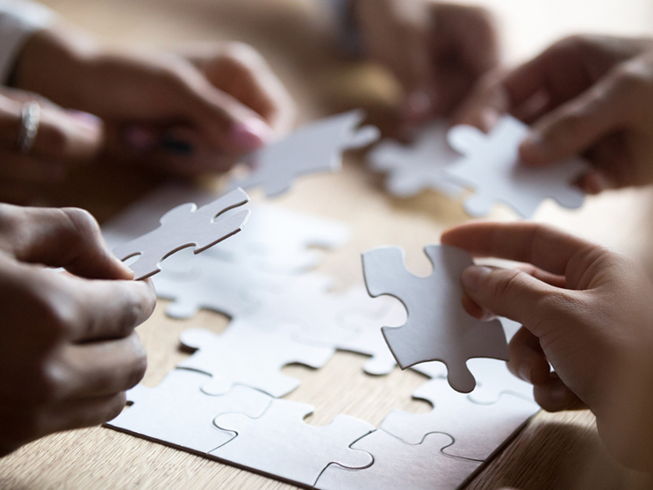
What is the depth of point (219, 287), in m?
0.789
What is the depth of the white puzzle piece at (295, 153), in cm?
84.0
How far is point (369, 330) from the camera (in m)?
0.766
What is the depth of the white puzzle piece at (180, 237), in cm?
71.4
